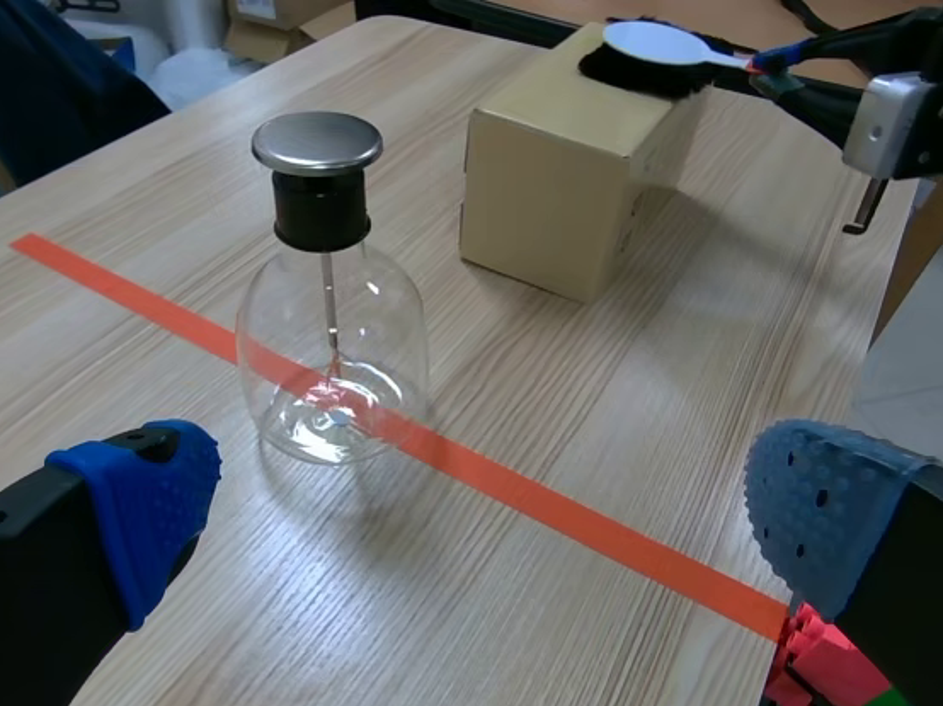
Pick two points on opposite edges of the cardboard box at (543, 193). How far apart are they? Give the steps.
Physical span ≈ 12.9 cm
Opposite edges: (494, 269), (614, 87)
Span in the image = √((614 - 494)² + (269 - 87)²) = 218 px
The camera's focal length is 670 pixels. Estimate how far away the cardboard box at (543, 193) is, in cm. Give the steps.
Distance = focal length × physical span / span in the image = 670 × 12.9 / 218 = 39.6 cm
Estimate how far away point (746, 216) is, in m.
0.501
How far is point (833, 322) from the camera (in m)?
0.424
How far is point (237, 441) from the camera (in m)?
0.353
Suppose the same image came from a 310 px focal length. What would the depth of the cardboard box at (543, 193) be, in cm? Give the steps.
Distance = focal length × physical span / span in the image = 310 × 12.9 / 218 = 18.3 cm
